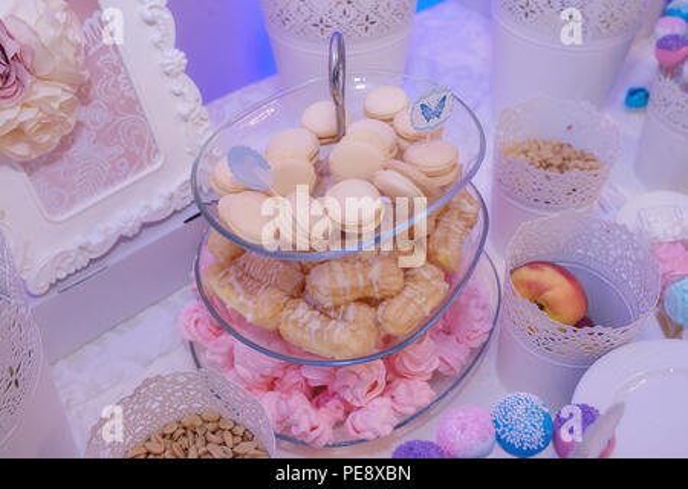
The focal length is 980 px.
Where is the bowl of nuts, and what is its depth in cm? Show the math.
Position in the image: (185, 420)
Edge pixels: (92, 428), (268, 417)
Size in the image = √((268 − 92)² + (428 − 417)²) = 176 px
Real size ≈ 11.6 cm
Distance from the camera = focal length × real size ÷ size in the image = 980 × 11.6 ÷ 176 = 64.6 cm
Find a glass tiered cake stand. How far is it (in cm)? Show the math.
Position in the image: (457, 280)
Edge pixels: (246, 112), (470, 369)
Size in the image = √((470 − 246)² + (369 − 112)²) = 341 px
Real size ≈ 24.4 cm
Distance from the camera = focal length × real size ÷ size in the image = 980 × 24.4 ÷ 341 = 70.1 cm
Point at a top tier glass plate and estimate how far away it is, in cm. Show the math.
Position in the image: (289, 115)
Edge pixels: (194, 167), (482, 130)
Size in the image = √((482 − 194)² + (167 − 130)²) = 290 px
Real size ≈ 21.3 cm
Distance from the camera = focal length × real size ÷ size in the image = 980 × 21.3 ÷ 290 = 72.0 cm
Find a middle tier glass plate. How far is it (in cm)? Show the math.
Position in the image: (381, 352)
Edge pixels: (231, 333), (470, 275)
Size in the image = √((470 − 231)² + (333 − 275)²) = 246 px
Real size ≈ 17.1 cm
Distance from the camera = focal length × real size ÷ size in the image = 980 × 17.1 ÷ 246 = 68.1 cm
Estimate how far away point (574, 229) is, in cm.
70.8
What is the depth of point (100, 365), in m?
0.764
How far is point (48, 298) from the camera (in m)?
0.723
